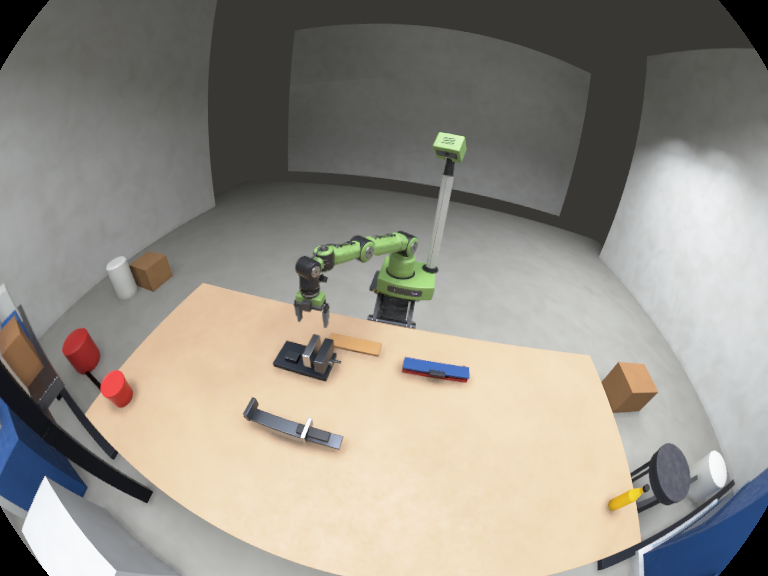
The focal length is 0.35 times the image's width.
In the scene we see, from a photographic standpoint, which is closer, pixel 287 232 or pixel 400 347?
pixel 400 347

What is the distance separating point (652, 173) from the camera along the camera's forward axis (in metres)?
2.707

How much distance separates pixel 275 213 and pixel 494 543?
498.2 cm

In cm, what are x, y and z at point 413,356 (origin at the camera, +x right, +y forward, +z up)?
(12.0, 105.2, -27.8)

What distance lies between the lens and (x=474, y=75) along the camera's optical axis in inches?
206.37

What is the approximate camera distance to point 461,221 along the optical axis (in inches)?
191.25

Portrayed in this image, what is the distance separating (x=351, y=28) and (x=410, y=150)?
4240 mm

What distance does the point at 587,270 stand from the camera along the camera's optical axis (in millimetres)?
3850

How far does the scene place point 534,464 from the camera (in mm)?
660

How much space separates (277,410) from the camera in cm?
78.3

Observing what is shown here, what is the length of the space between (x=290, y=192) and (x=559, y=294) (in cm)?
562.8

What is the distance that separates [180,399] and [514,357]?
139.2 cm

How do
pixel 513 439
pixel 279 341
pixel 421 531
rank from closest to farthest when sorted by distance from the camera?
pixel 421 531
pixel 513 439
pixel 279 341

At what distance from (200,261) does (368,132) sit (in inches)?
233.42

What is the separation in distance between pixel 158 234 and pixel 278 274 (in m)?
2.826

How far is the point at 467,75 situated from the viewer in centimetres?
528.5

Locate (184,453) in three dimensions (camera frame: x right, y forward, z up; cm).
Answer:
(-64.1, 56.6, -53.2)

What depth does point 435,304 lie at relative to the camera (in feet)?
8.668

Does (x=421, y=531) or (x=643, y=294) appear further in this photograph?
(x=643, y=294)

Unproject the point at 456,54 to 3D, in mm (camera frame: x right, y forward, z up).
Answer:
(1935, 4983, 6231)

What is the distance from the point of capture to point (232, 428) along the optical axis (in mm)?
691

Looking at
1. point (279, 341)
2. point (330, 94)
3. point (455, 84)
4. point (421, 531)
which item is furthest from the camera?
point (330, 94)

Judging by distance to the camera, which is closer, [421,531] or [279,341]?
[421,531]
